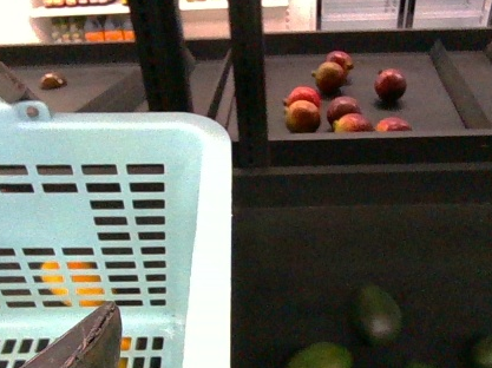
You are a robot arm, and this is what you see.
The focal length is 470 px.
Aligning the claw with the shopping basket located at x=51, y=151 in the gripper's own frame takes 15.3 centimeters to the left and 4.5 centimeters down.
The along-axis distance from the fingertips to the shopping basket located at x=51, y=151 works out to 20.5 centimeters.
